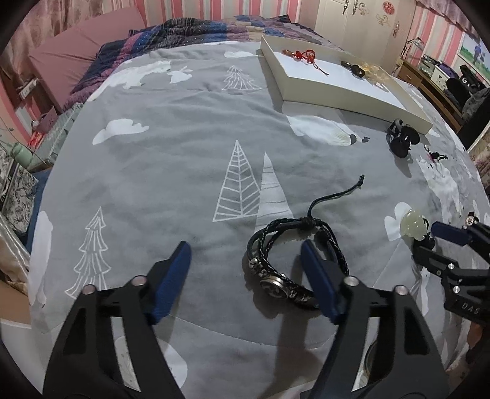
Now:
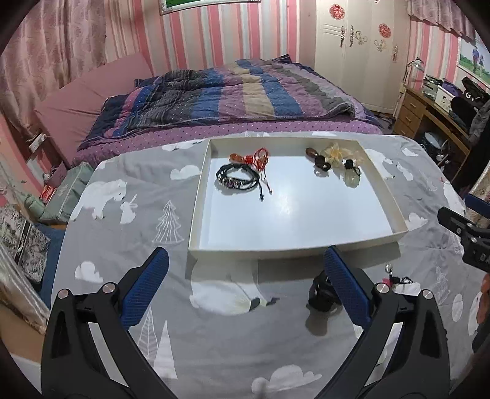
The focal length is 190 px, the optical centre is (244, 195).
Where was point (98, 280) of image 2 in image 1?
[139, 130]
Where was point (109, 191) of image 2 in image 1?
[146, 70]
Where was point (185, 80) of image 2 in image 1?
[187, 26]
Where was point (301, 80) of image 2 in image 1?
[304, 35]
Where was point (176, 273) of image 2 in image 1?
[267, 107]
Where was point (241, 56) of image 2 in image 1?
[240, 13]
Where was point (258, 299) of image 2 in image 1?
[354, 136]
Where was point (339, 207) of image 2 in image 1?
[379, 98]
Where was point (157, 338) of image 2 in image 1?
[256, 178]
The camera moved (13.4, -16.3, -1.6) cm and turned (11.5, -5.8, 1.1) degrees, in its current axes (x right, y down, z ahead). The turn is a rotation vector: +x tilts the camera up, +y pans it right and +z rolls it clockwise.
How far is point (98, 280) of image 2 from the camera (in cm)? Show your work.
Same point in image 1: (139, 130)
Lens distortion: too large to triangulate
Estimated depth ≈ 20.9 cm
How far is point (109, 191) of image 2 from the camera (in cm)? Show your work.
Same point in image 1: (146, 70)
Lens distortion: too large to triangulate
Estimated depth ≈ 33.3 cm
